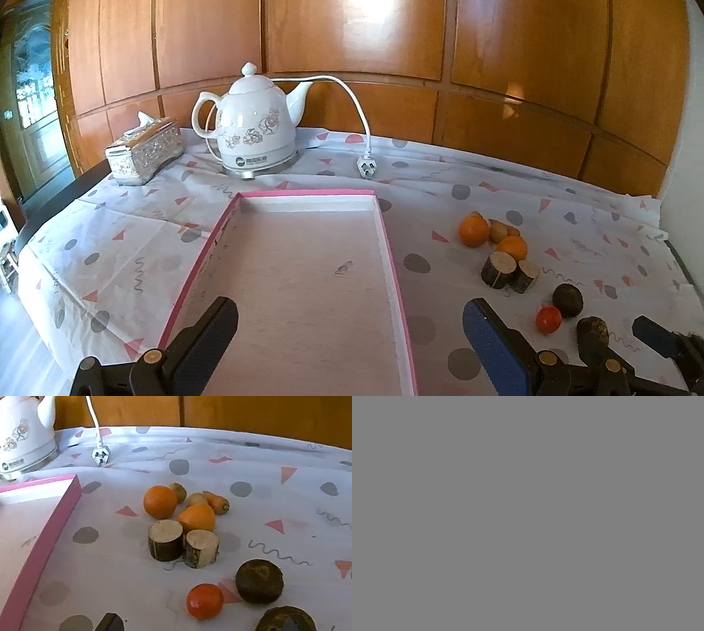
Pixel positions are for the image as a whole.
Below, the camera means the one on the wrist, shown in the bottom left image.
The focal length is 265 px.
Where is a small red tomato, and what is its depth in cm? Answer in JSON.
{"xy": [206, 601], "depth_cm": 19.8}
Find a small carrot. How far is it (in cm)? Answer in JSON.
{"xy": [219, 503], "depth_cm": 31.2}
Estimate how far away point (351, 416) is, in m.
0.42
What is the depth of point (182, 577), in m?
0.24
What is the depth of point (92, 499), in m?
0.34
